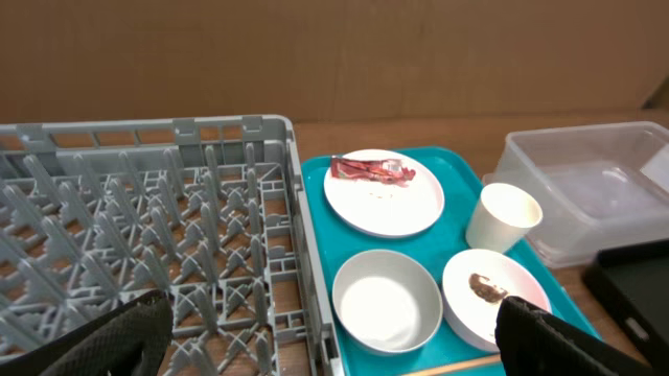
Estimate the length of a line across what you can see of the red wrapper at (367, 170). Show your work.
Actual span ≈ 13.7 cm
Opposite edges: (330, 169), (414, 172)
Span in pixels = √((414 − 330)² + (172 − 169)²) = 84 px
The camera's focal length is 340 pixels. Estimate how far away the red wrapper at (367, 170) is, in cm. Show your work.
Depth = focal length × actual span / span in pixels = 340 × 13.7 / 84 = 55.5 cm
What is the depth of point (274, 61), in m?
0.576
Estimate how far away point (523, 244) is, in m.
0.486
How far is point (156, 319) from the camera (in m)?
0.087
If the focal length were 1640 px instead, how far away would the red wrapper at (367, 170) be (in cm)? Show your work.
Depth = focal length × actual span / span in pixels = 1640 × 13.7 / 84 = 267.5 cm
